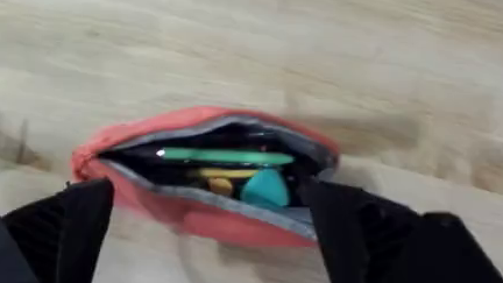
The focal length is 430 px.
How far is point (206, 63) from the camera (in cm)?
41.3
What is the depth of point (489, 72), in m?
0.392
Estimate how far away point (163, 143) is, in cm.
36.5
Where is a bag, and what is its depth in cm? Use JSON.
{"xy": [157, 186], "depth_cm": 32.6}
